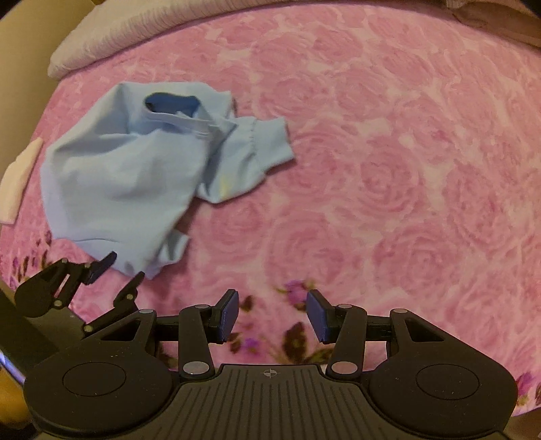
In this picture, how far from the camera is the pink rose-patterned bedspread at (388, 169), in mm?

308

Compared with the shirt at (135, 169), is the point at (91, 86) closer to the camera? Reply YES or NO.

NO

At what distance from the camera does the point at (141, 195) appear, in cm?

32.2

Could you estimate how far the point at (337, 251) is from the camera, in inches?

11.9

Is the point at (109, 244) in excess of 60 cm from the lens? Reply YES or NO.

NO

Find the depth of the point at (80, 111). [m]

0.565

